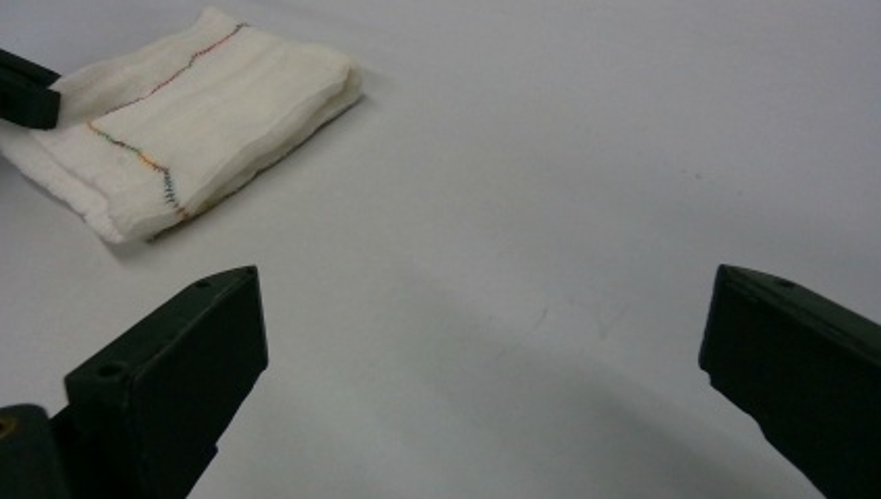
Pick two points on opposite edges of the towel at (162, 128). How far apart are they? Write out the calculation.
True size ≈ 15.5 cm
Edge pixels: (44, 188), (325, 48)
Size in pixels = √((325 - 44)² + (188 - 48)²) = 314 px
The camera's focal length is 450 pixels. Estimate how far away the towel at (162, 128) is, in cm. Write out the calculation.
Distance from the camera = focal length × true size / size in pixels = 450 × 15.5 / 314 = 22.2 cm
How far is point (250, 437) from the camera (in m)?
0.139
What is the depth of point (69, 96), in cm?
24.0
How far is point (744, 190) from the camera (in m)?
0.161
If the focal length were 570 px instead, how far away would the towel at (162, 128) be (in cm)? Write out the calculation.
Distance from the camera = focal length × true size / size in pixels = 570 × 15.5 / 314 = 28.1 cm
